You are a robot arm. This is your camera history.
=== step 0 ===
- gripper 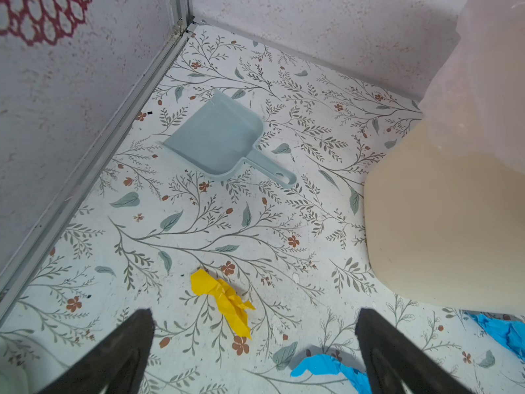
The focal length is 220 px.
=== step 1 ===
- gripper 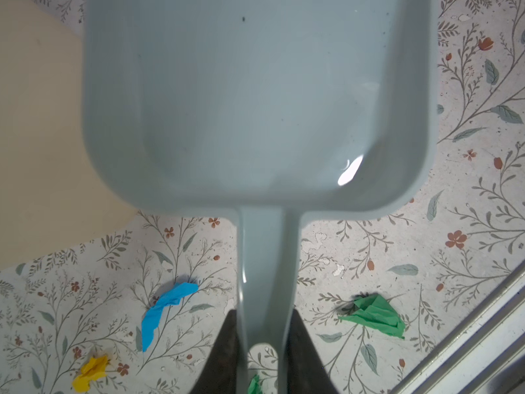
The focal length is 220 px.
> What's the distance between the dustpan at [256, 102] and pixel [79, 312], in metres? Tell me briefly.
About 0.391 m apart.
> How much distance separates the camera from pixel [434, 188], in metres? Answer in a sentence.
Its depth is about 0.228 m.
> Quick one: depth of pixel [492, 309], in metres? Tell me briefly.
Approximately 0.225 m.
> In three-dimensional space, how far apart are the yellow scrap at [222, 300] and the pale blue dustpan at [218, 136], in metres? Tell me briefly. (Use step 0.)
0.211 m
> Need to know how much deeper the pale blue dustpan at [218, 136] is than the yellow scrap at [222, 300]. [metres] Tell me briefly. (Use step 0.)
About 0.088 m.
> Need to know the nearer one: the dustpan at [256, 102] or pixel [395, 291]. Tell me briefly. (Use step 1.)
The dustpan at [256, 102], it seems.
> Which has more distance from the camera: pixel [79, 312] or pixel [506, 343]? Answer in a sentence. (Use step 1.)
Pixel [79, 312] is further away.
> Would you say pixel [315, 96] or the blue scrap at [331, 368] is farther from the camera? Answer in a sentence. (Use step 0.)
That would be pixel [315, 96].
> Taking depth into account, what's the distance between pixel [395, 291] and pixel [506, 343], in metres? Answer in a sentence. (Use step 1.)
I'd say 0.112 m.
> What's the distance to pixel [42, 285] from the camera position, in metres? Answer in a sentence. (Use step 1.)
It's about 0.324 m away.
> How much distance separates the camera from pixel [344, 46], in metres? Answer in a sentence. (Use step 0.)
The camera is 0.440 m from pixel [344, 46].
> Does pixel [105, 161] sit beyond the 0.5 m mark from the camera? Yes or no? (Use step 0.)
No
